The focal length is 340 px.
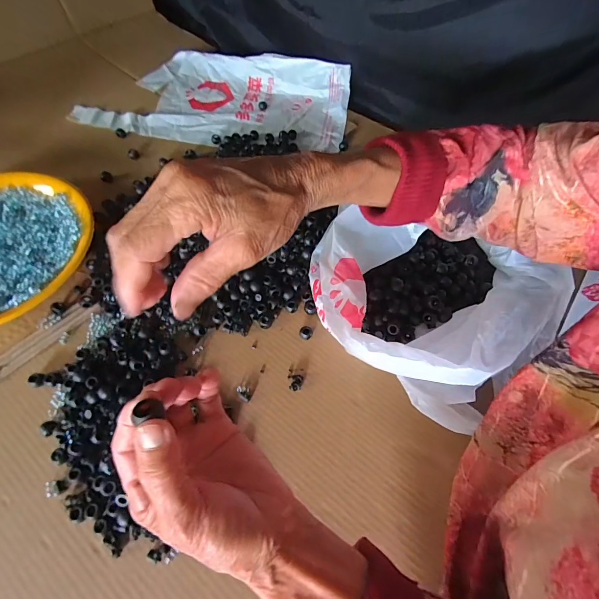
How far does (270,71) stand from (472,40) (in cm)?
34.6

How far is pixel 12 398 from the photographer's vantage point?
0.361 meters

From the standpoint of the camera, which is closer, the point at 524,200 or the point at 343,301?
the point at 524,200

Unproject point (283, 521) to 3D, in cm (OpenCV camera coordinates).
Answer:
(-0.9, 12.9, 19.9)

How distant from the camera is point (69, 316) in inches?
16.00

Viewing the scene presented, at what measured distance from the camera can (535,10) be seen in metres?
0.422

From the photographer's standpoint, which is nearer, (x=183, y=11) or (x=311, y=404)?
(x=311, y=404)

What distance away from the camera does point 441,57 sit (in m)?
0.516

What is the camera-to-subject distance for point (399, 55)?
547mm

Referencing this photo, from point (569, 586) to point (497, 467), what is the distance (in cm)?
13.7

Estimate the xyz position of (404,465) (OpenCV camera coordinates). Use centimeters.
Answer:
(10.4, 16.4, 33.9)

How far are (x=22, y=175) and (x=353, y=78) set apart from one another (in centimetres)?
56.0

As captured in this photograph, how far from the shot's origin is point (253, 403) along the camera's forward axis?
36.6 centimetres

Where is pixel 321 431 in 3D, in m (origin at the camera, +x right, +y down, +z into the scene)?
(0.023, 0.137, 0.355)

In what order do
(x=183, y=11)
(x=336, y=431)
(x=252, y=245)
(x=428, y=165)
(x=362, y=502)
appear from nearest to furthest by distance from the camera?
(x=252, y=245)
(x=428, y=165)
(x=362, y=502)
(x=336, y=431)
(x=183, y=11)

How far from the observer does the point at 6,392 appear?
363 millimetres

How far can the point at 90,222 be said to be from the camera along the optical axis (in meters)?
0.428

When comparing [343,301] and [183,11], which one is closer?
[343,301]

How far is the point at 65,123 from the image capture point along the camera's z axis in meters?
0.571

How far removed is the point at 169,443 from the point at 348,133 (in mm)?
588

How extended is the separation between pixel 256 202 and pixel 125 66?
88.0 cm

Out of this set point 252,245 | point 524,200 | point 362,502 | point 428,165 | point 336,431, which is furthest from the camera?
point 336,431

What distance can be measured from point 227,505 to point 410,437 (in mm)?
233
